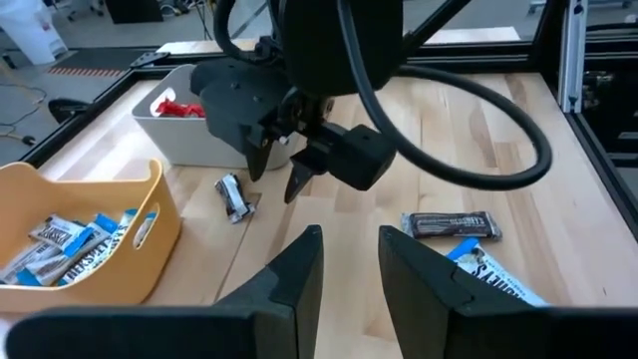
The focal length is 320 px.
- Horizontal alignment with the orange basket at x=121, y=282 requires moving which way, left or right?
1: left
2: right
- 1
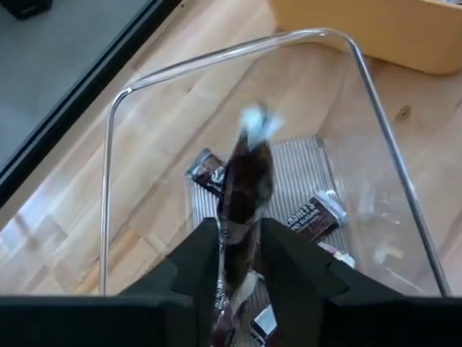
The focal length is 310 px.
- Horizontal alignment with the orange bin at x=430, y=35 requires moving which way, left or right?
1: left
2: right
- 2
